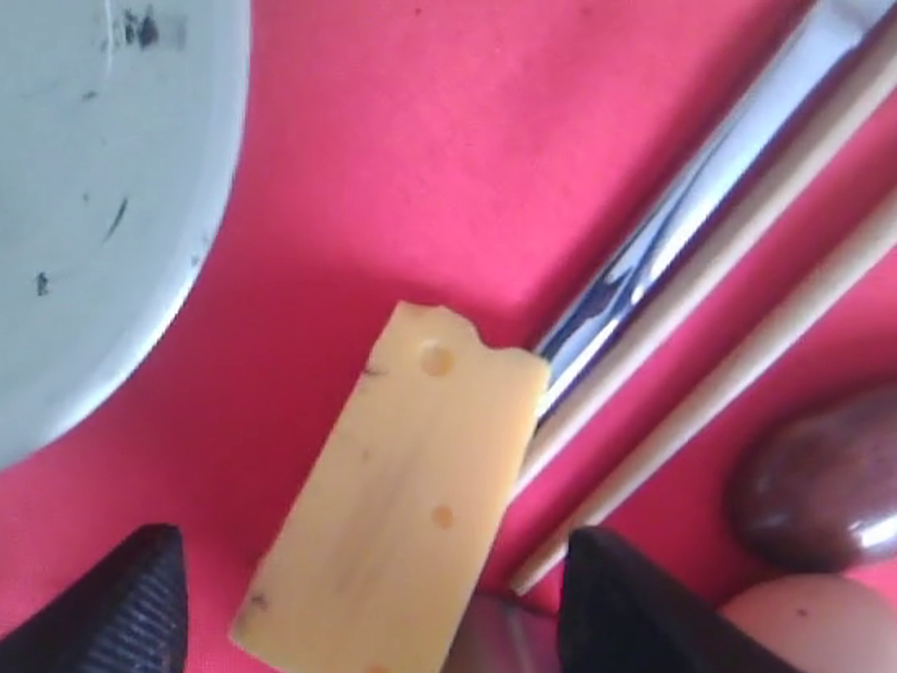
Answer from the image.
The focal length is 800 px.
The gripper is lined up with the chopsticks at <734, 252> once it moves seven centimetres right and four centimetres up.
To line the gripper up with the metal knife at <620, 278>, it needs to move five centimetres right.
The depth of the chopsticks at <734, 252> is fifteen centimetres.
